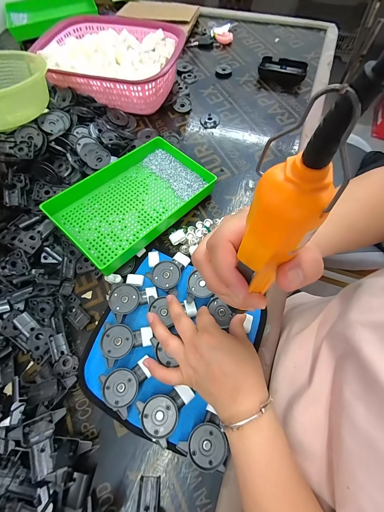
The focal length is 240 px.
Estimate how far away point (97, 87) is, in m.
0.495
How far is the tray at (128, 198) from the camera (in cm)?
41.0
